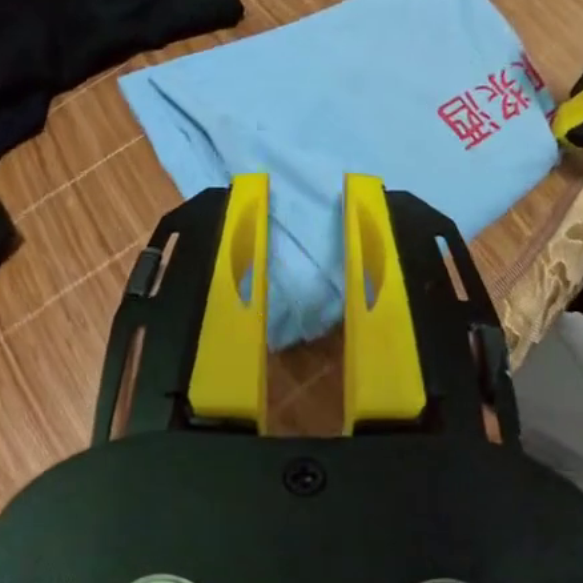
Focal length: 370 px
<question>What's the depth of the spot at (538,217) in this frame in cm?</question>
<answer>About 29.8 centimeters from the camera.</answer>
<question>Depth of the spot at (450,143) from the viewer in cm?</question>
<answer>The depth is 27.9 centimeters.</answer>
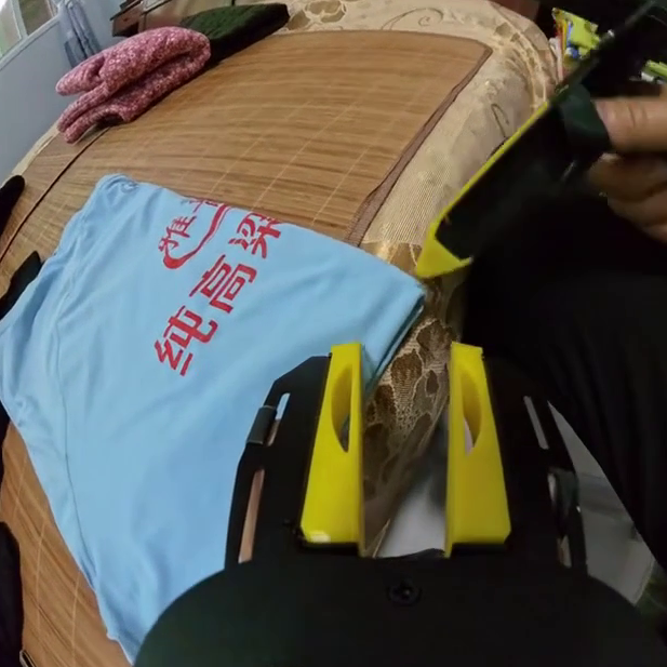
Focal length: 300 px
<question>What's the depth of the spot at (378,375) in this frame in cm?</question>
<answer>About 22.3 centimeters from the camera.</answer>
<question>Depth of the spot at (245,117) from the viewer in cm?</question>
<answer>The depth is 42.5 centimeters.</answer>
